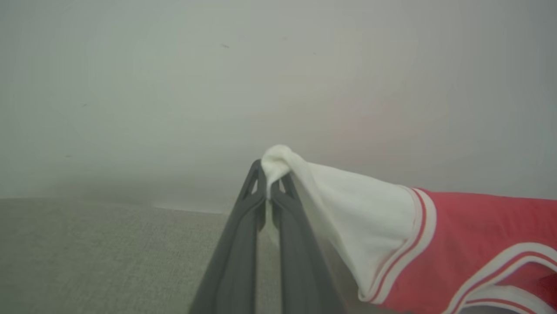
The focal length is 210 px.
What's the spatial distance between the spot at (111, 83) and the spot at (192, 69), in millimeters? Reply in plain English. Straight-line distance, the spot at (111, 83) to the spot at (192, 69): 129 millimeters.
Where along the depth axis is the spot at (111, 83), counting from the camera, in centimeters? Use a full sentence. Seen from the camera, the spot at (111, 83) lies at a depth of 31.7 centimeters.
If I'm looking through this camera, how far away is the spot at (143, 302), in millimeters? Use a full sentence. The spot at (143, 302) appears at a camera distance of 174 millimeters.
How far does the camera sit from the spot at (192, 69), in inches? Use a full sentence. Measured from the camera, the spot at (192, 69) is 12.1 inches away.
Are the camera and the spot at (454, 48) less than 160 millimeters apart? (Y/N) N
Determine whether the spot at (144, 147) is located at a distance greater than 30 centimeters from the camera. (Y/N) Y
